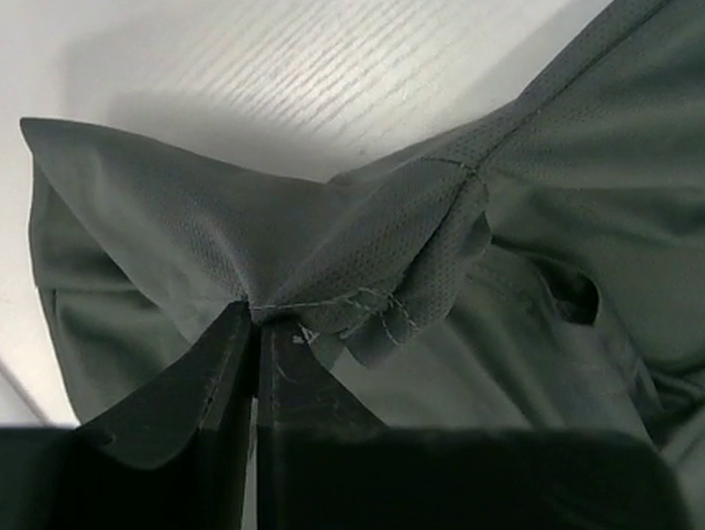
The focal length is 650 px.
[request] How far is the surface at (321, 47) from where the picture was taken (m)?
[reply] Depth: 0.211 m.
[request] Would you say the surface at (14, 283) or the surface at (332, 131) is farther from the camera?
[reply] The surface at (14, 283) is more distant.
[request] Tell me the distance from the viewpoint to the surface at (337, 190). (in m)
[reply] 0.210 m.
[request] What's the depth to the surface at (702, 227) (m)?
[reply] Depth: 0.191 m.
[request] please estimate depth for the surface at (372, 134)
(in m)
[reply] 0.217 m.
[request] I'd like the distance from the camera to the surface at (527, 119). (in m)
[reply] Looks like 0.183 m.
[request] Taking depth into account, what's the distance between the surface at (337, 190) and the surface at (14, 283) (m)?
[reply] About 0.149 m apart.
